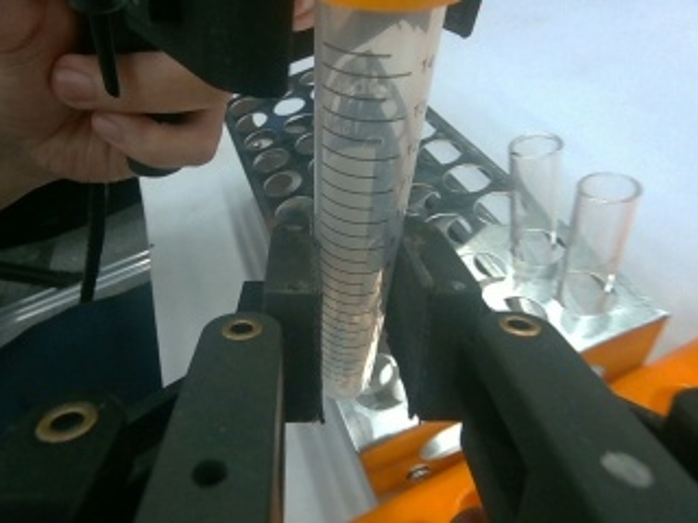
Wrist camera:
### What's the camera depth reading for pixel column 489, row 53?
420 mm.

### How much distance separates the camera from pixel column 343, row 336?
105 mm.

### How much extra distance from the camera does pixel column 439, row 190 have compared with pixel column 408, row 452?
57 mm.

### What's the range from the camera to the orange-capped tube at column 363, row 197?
79 mm.

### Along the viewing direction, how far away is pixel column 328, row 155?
76 mm.

